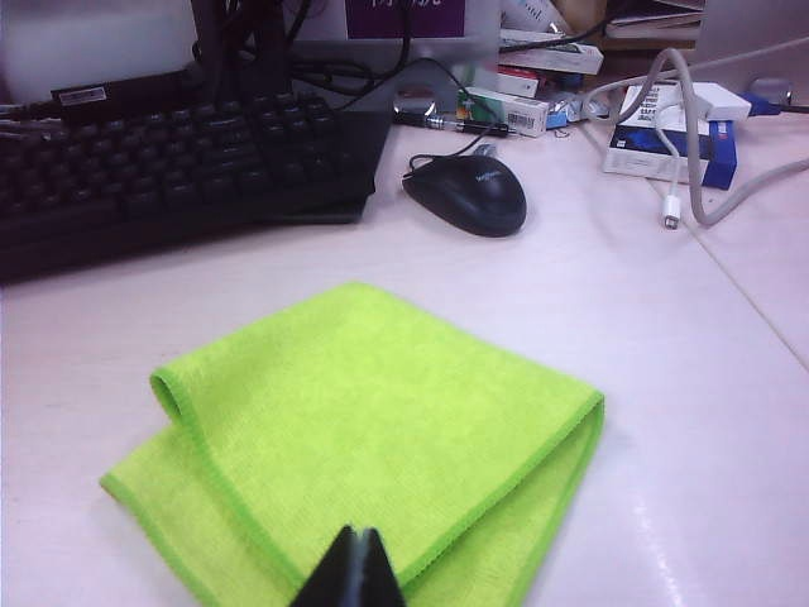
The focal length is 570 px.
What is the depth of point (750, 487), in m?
0.239
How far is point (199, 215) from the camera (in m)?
0.378
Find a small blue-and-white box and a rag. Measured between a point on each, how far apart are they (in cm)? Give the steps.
Small blue-and-white box: pixel (671, 132), depth ≈ 48.6 cm
Rag: pixel (368, 435), depth ≈ 24.5 cm
Offset across the image ≈ 31.1 cm
Depth offset = 48.6 − 24.5 = 24.1 cm
Total distance = √(offset across the image² + depth offset²) = √(31.1² + 24.1²) = 39.3 cm
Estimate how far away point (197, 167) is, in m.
0.396
